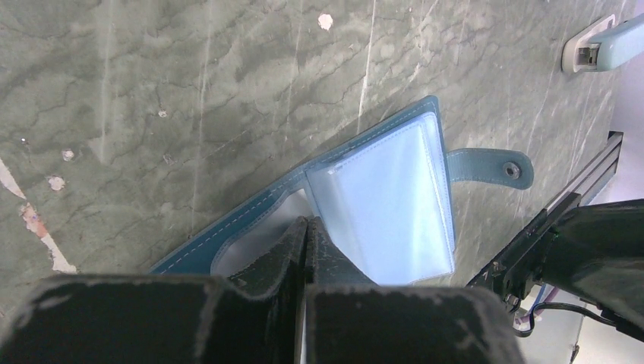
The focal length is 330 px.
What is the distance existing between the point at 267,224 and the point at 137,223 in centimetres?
4.9

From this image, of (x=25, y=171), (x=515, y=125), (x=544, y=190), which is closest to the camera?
(x=25, y=171)

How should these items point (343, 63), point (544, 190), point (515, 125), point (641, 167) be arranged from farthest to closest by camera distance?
point (641, 167) > point (544, 190) > point (515, 125) > point (343, 63)

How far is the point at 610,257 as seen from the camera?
140 millimetres

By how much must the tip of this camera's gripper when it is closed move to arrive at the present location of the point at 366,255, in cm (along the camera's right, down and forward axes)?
(2.9, 1.9, 1.9)

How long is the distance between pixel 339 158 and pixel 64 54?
10.0 centimetres

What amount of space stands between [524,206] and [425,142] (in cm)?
22.7

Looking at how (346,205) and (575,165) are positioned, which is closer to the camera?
(346,205)

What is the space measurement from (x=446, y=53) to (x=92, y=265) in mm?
199

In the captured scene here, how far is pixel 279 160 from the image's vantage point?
0.455 feet

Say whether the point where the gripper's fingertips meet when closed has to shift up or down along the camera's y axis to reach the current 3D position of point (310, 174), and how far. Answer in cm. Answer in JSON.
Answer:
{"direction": "up", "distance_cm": 2.2}

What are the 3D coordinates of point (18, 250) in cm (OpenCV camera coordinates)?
(-8.6, 1.9, 9.3)

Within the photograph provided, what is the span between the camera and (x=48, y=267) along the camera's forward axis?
0.098 meters

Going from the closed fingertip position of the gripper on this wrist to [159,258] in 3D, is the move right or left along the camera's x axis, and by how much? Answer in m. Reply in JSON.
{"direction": "left", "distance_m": 0.052}

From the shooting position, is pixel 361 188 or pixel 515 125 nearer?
pixel 361 188

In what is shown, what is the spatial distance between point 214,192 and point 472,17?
7.27 inches

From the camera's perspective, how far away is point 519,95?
0.854 ft

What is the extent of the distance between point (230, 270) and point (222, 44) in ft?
0.285

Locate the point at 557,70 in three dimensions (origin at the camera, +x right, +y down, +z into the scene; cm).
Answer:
(21.5, -10.4, 29.6)

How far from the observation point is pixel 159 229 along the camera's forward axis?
0.115 metres

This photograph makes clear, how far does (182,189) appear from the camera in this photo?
0.117m

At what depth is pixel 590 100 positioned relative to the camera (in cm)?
37.6

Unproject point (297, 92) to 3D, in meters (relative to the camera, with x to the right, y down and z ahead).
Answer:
(-0.010, -0.038, 0.136)

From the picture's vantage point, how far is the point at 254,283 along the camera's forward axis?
2.92 inches

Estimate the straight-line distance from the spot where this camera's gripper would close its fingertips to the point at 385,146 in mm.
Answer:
50

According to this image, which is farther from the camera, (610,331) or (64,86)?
(610,331)

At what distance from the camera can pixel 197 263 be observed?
12.5 cm
